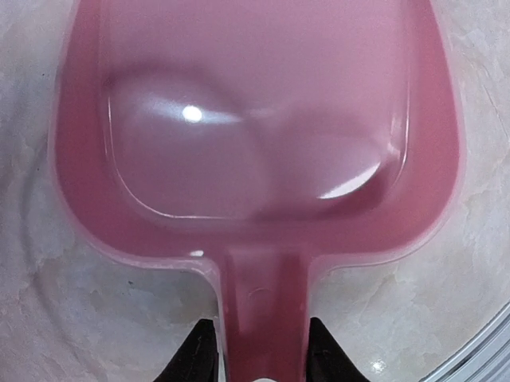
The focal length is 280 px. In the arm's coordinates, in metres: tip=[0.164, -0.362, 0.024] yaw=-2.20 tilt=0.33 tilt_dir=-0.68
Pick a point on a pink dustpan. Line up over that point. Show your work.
Pink dustpan: at (259, 146)
Where the gripper would land: (259, 330)
Error right in the picture ≈ 0.002 m
Error up in the picture ≈ 0.066 m
Picture right, in the arm's axes = (cos(yaw), sin(yaw)) = (cos(-2.20), sin(-2.20)) = (-0.589, -0.808)
Picture up, in the arm's axes = (-sin(yaw), cos(yaw)) = (0.808, -0.589)
Move = error right * picture right + error up * picture up = 0.002 * (-0.589, -0.808) + 0.066 * (0.808, -0.589) = (0.052, -0.040) m
New position = tip + move = (0.164, -0.362) + (0.052, -0.040) = (0.216, -0.402) m
Distance to move = sqrt(0.052^2 + (-0.040)^2) = 0.066 m
Lined up before moving (within 0.02 m)? 0.066 >= 0.02, so no
